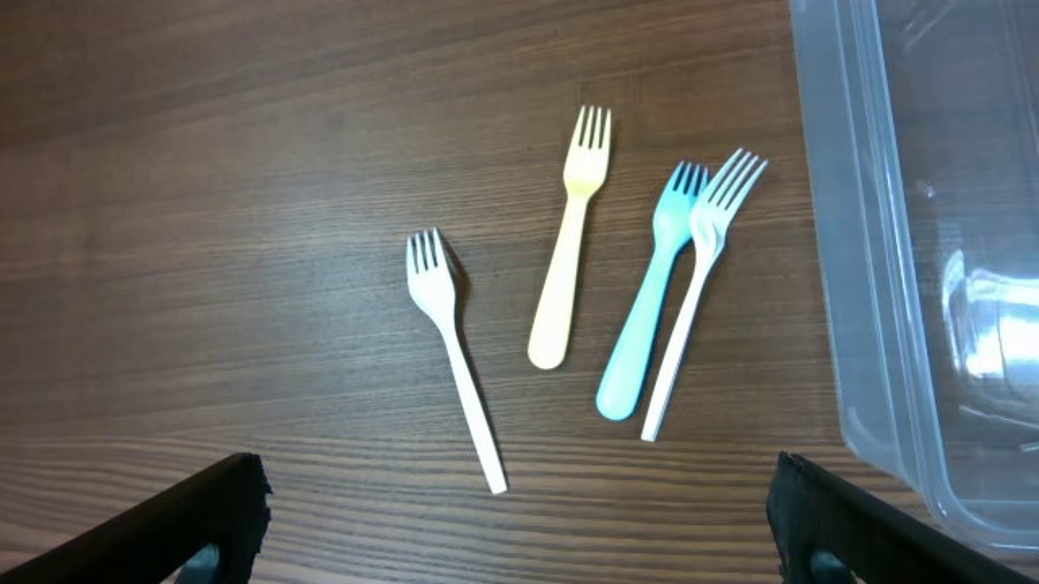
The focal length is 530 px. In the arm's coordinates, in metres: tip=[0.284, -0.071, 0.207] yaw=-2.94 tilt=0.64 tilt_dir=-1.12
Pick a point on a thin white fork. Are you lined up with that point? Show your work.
Thin white fork: at (719, 201)
Where the gripper would land, going straight down: (586, 411)
Offset right in the image: about 0.078 m
Offset up in the image: about 0.120 m
Image right, in the arm's axes = (cos(yaw), sin(yaw)) = (cos(-2.94), sin(-2.94)) = (-0.980, -0.200)
Image up, in the arm's axes = (-sin(yaw), cos(yaw)) = (0.200, -0.980)
Move = offset right * image right + offset up * image up = 0.078 * (-0.980, -0.200) + 0.120 * (0.200, -0.980) = (-0.052, -0.133) m
New position = tip + move = (0.284, -0.071) + (-0.052, -0.133) = (0.232, -0.204) m
Distance to move = sqrt((-0.052)^2 + (-0.133)^2) = 0.143 m
Lined up (within 0.02 m)? 0.143 >= 0.02, so no
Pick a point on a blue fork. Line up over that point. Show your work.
Blue fork: at (629, 359)
Where the gripper would land, going straight down: (586, 411)
Offset right in the image: about 0.025 m
Offset up in the image: about 0.031 m
Image right, in the arm's axes = (cos(yaw), sin(yaw)) = (cos(-2.94), sin(-2.94)) = (-0.980, -0.200)
Image up, in the arm's axes = (-sin(yaw), cos(yaw)) = (0.200, -0.980)
Move = offset right * image right + offset up * image up = 0.025 * (-0.980, -0.200) + 0.031 * (0.200, -0.980) = (-0.018, -0.035) m
New position = tip + move = (0.284, -0.071) + (-0.018, -0.035) = (0.266, -0.106) m
Distance to move = sqrt((-0.018)^2 + (-0.035)^2) = 0.039 m
Lined up before the move (within 0.02 m)? 0.039 >= 0.02, so no
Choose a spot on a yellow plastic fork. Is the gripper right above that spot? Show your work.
Yellow plastic fork: at (590, 145)
Where the gripper would land, going straight down: (586, 411)
Offset right in the image: about 0.004 m
Offset up in the image: about 0.163 m
Image right, in the arm's axes = (cos(yaw), sin(yaw)) = (cos(-2.94), sin(-2.94)) = (-0.980, -0.200)
Image up, in the arm's axes = (-sin(yaw), cos(yaw)) = (0.200, -0.980)
Move = offset right * image right + offset up * image up = 0.004 * (-0.980, -0.200) + 0.163 * (0.200, -0.980) = (0.029, -0.161) m
New position = tip + move = (0.284, -0.071) + (0.029, -0.161) = (0.313, -0.232) m
Distance to move = sqrt(0.029^2 + (-0.161)^2) = 0.164 m
Lined up (within 0.02 m)? 0.164 >= 0.02, so no
